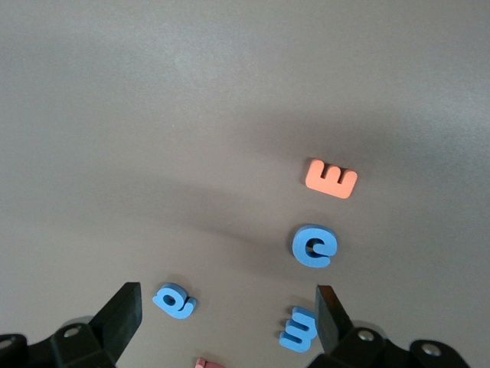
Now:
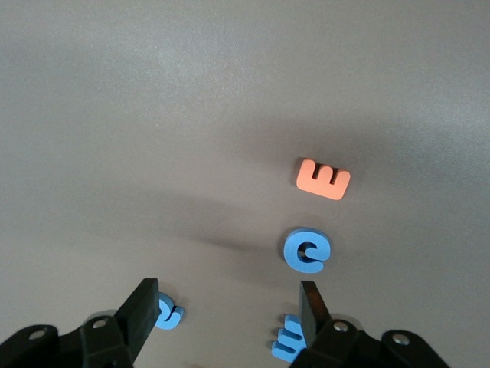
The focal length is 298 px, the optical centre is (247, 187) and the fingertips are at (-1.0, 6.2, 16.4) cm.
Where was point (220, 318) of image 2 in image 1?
[231, 309]
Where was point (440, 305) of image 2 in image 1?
[442, 300]
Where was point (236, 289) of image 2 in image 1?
[246, 281]
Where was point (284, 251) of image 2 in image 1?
[293, 246]
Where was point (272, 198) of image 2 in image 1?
[281, 195]
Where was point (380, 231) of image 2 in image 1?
[386, 228]
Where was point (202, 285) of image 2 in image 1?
[213, 277]
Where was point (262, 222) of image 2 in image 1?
[272, 218]
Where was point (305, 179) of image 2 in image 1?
[313, 178]
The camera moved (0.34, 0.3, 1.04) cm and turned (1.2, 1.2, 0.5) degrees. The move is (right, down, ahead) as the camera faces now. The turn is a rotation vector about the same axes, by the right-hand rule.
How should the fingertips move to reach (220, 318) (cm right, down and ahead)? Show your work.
Same point in image 1: (231, 309)
Lens distortion: small
With the camera's turn undone = (231, 309) rotated by (-1.2, -1.2, -0.5) degrees = (226, 317)
Parallax in x = 226 - 220 = 6 px, too small to triangulate
Estimated depth ≈ 23.8 cm
Right of the camera = (x - centre x) · depth / focal length = (220 - 247) · 23.8 / 298 = -2.2 cm
Down from the camera = (y - centre y) · depth / focal length = (318 - 187) · 23.8 / 298 = 10.5 cm
From the fingertips = (right, down, depth) - fingertips = (-2.2, 10.5, 23.8) - (-1.0, 6.2, 16.4) = (-1.2, 4.3, 7.4) cm
Between the fingers? no
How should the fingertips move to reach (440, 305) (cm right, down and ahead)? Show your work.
Same point in image 1: (442, 300)
Lens distortion: small
With the camera's turn undone = (442, 300) rotated by (-1.2, -1.2, -0.5) degrees = (436, 304)
Parallax in x = 436 - 440 = -4 px, too small to triangulate
Estimated depth ≈ 21.5 cm
Right of the camera ≈ 14.1 cm
Down from the camera ≈ 8.6 cm
From the fingertips = (right, down, depth) - fingertips = (14.1, 8.6, 21.5) - (-1.0, 6.2, 16.4) = (15.1, 2.4, 5.1) cm
Between the fingers? no
